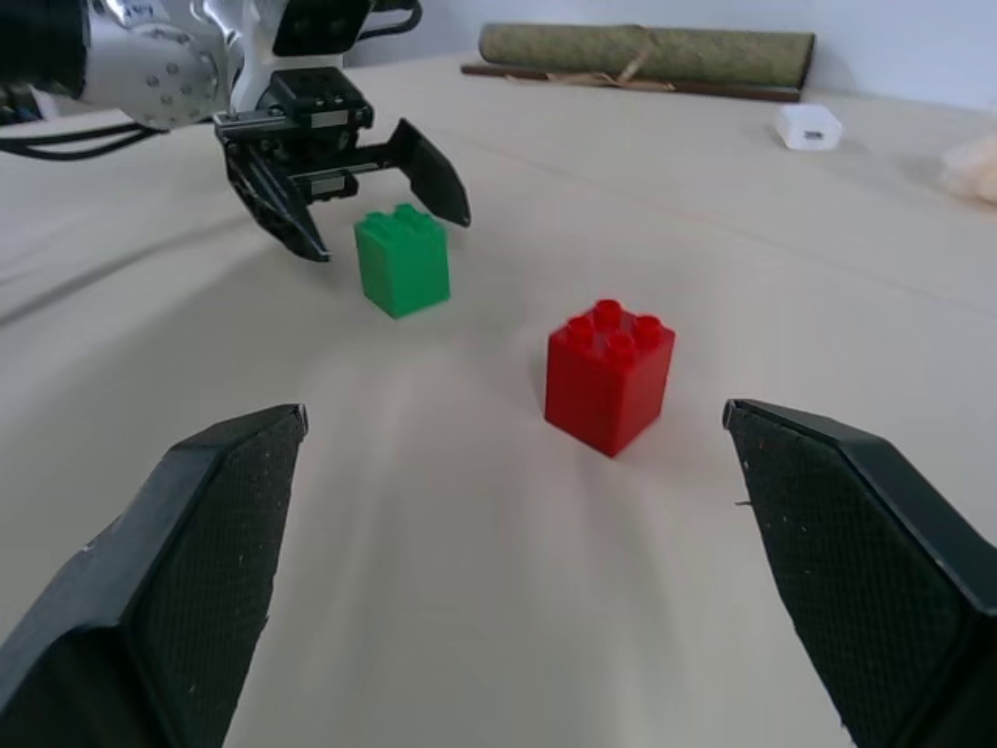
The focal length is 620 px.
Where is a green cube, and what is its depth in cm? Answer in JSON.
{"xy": [399, 245], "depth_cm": 26.1}
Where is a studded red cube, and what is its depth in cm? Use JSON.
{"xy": [611, 354], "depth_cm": 18.9}
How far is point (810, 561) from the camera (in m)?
0.078
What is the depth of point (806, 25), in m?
0.649
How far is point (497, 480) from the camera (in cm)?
20.0
